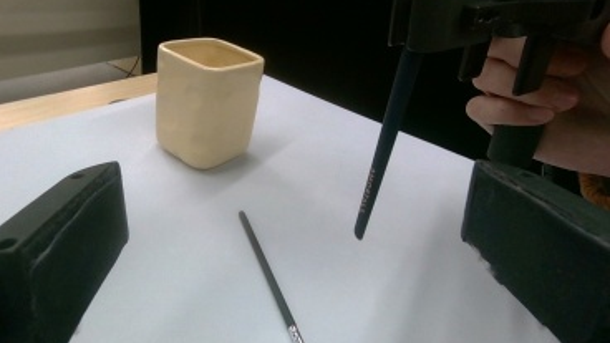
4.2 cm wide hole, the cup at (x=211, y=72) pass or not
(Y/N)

N

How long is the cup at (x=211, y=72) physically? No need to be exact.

14 cm

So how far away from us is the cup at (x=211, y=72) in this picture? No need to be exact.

30 cm

